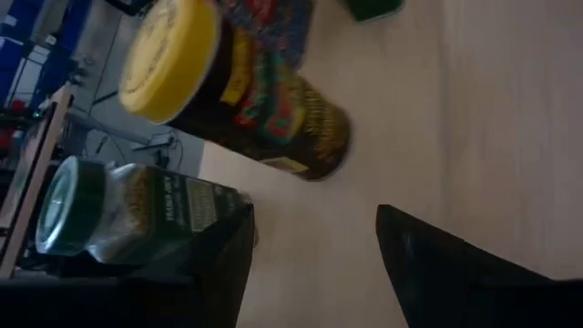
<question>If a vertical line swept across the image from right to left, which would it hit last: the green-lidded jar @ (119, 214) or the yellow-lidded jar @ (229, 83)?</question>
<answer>The green-lidded jar.</answer>
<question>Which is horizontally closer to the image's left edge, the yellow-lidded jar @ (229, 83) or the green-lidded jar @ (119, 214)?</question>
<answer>The green-lidded jar.</answer>
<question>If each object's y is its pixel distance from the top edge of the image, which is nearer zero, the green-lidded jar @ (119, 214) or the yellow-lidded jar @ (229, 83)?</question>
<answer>The yellow-lidded jar.</answer>
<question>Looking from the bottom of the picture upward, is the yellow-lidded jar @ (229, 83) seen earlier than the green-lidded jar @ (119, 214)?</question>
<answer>No.</answer>
